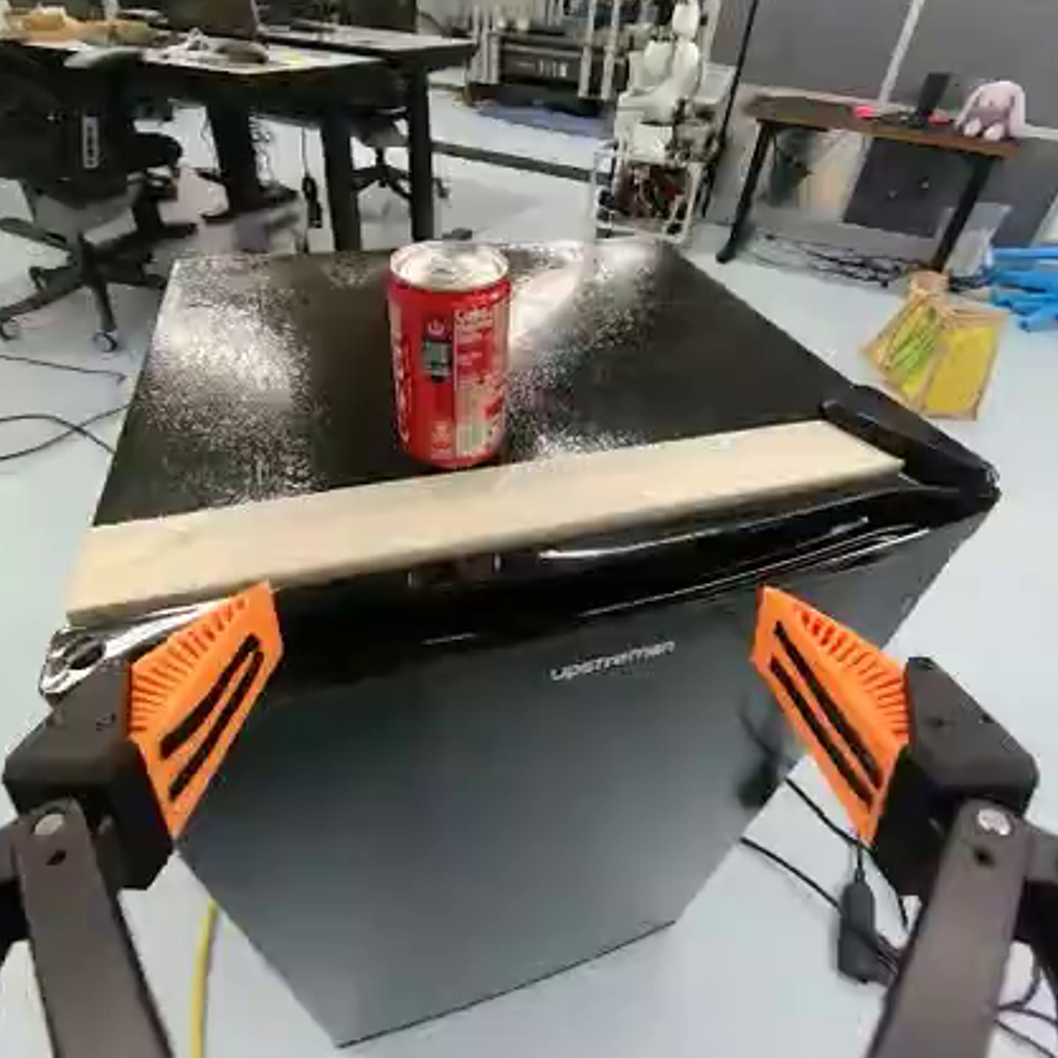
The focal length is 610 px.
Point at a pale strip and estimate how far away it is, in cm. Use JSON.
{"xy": [496, 521], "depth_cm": 30.1}
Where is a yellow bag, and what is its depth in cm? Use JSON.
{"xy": [942, 346], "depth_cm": 186.8}
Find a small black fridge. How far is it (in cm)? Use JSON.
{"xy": [496, 818], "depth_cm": 40.6}
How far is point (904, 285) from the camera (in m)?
2.809
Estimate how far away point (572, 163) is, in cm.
397.1
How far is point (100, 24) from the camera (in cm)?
190.5
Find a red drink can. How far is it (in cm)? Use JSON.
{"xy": [447, 361], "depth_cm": 29.5}
